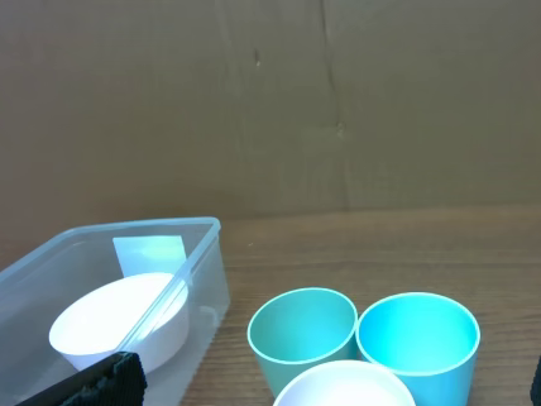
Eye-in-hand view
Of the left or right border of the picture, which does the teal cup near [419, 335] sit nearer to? Right
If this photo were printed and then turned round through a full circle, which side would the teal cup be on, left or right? Right
